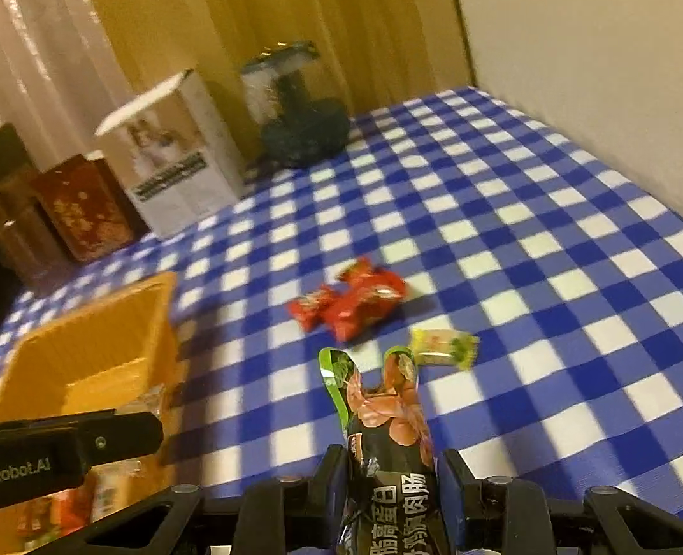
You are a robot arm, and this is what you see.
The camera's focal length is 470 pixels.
Operator: Estimate the camera's range to pixel (571,513). (in millimeters)
Robot: 75
Operator: Need depth of pixel (532,491) from the camera. (in millimeters)
Robot: 81
Operator: How far from the camera would you say pixel (446,205) is? (in millimeters)
Robot: 462
Operator: Okay, pixel (188,373) versus pixel (20,333): which one's closer to the camera?
Robot: pixel (188,373)
Operator: depth check: pixel (199,39) vs pixel (409,330), which is farther
Robot: pixel (199,39)
Operator: How far are pixel (20,333) and pixel (188,373) from each other? (in millimeters)
Robot: 422
Operator: From pixel (446,205), how far is pixel (571,513)? (in millimeters)
Robot: 408
Operator: In the actual world, pixel (409,330) is how far from pixel (199,39)? (in millimeters)
Robot: 559
